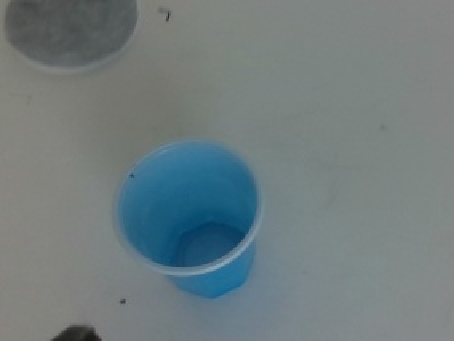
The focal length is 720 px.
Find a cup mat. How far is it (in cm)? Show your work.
Pixel: (69, 15)
Opposite edges: (5, 18), (138, 18)
Span in pixels = 138 - 5 = 133 px
True span ≈ 8.3 cm
Distance = focal length · true span / span in pixels = 720 · 8.3 / 133 = 44.9 cm
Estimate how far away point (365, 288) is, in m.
0.398
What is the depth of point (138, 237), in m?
0.341
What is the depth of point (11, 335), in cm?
39.0
